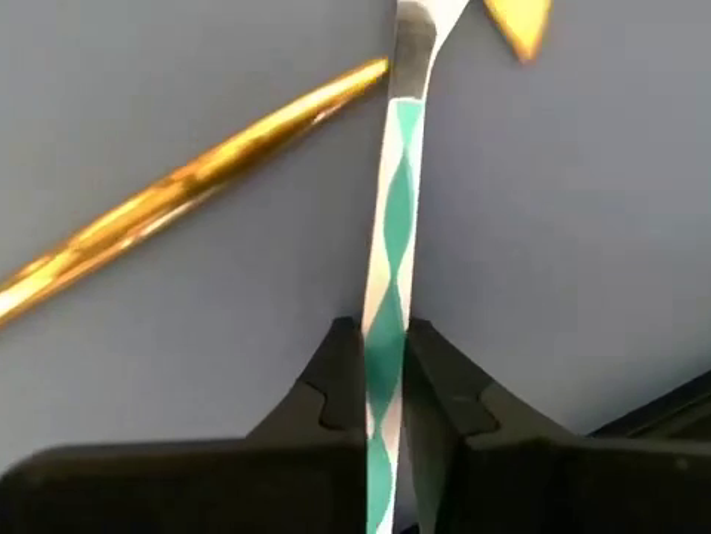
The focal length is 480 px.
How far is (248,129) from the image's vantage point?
0.099 meters

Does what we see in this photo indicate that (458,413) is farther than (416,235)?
No

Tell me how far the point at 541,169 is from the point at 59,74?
10.5 centimetres

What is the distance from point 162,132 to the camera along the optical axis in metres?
0.100

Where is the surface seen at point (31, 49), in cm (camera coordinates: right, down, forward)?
(-6.6, -4.4, 9.4)

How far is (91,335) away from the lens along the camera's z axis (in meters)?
0.116

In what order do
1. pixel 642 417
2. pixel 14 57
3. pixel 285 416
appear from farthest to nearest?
pixel 642 417
pixel 14 57
pixel 285 416

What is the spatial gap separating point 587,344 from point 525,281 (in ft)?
0.084

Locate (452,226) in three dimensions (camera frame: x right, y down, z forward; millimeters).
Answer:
(22, -9, 111)

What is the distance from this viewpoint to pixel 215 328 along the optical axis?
11.7 cm

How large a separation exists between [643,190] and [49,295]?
0.140 metres

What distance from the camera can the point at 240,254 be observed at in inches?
4.36

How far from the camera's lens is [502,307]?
11.9 centimetres

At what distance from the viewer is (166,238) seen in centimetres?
10.9

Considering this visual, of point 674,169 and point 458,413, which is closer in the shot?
point 458,413

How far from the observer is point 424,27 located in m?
0.095

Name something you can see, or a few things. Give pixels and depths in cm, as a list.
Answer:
- teal diamond-patterned handle (391,208): 10.2 cm

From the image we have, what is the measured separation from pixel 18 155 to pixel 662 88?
0.140 m
